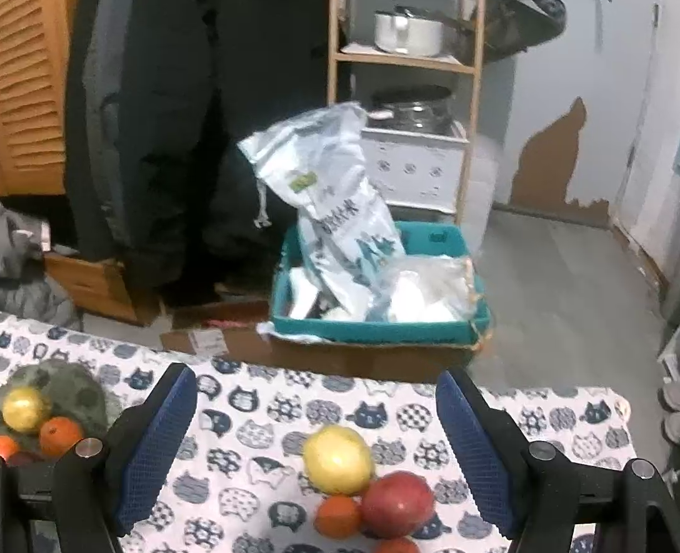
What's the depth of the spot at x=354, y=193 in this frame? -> 68.8 centimetres
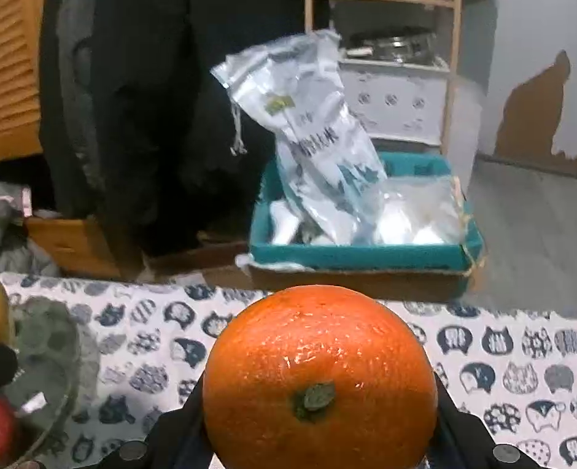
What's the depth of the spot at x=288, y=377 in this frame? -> 7.3 centimetres
